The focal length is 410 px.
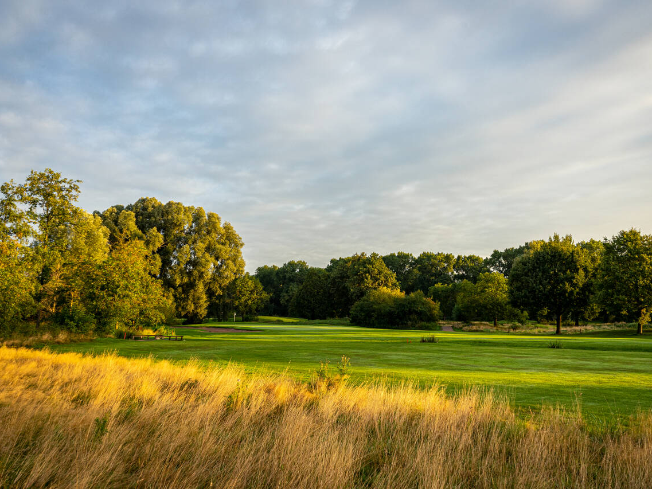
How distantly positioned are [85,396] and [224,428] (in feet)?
13.3

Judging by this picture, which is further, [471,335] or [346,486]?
[471,335]

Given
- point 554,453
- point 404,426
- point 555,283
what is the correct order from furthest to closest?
point 555,283 > point 404,426 > point 554,453

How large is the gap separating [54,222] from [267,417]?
2973 cm

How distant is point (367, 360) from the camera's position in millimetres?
18669

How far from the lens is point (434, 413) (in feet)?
26.9

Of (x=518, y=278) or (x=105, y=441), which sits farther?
(x=518, y=278)

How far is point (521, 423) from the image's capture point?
24.8 feet

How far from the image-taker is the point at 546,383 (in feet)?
40.5

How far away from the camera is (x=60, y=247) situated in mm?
30899

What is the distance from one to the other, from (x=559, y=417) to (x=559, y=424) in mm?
381

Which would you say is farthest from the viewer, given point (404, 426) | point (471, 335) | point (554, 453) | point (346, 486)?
point (471, 335)

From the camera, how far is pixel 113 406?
28.0ft

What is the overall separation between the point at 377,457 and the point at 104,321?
93.2ft

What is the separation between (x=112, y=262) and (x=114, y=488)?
28.4 metres

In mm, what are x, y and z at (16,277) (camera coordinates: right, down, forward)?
(-15552, 1660, 21104)

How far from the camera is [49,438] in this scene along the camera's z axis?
6546mm

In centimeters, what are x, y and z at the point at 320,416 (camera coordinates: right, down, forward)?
(-10, 353, 834)

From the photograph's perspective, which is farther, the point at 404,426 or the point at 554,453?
the point at 404,426

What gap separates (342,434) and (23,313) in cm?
2668

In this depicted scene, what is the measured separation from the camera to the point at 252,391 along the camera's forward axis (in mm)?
9991

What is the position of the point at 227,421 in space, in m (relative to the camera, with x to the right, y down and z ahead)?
(-1.92, 3.50, 8.10)

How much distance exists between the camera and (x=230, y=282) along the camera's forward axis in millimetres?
65907
